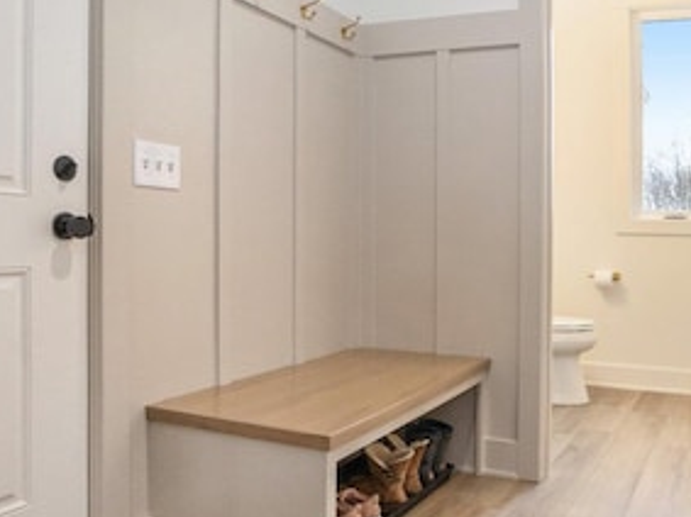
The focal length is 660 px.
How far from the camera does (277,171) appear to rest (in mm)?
2430

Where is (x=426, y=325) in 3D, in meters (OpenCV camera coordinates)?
(0.35, 0.27, 2.71)

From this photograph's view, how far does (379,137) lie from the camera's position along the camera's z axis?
280 cm

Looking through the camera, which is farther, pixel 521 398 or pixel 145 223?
pixel 521 398

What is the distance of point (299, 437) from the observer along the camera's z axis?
1694mm

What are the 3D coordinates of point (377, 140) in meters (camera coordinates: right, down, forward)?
(0.16, -0.50, 2.80)

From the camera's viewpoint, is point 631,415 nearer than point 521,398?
No

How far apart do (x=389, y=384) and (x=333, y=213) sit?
0.82 meters

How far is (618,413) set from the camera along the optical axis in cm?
327

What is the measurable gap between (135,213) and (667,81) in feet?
10.4

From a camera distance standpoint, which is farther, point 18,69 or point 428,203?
point 428,203

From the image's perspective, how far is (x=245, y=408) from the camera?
6.34 ft

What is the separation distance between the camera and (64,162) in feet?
5.81

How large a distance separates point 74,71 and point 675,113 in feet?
10.6

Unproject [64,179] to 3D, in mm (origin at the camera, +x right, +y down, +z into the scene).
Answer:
(-645, -196, 1786)

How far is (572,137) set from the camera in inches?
155

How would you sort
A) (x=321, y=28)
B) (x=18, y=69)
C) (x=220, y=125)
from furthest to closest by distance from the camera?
(x=321, y=28) > (x=220, y=125) > (x=18, y=69)

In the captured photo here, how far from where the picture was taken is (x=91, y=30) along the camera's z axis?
1.83 meters

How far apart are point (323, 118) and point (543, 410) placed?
1425 mm

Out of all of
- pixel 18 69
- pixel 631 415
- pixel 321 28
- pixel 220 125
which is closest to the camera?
pixel 18 69

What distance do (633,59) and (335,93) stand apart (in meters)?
2.13

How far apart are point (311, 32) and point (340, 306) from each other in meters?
1.07

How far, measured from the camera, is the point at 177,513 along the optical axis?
1.97m
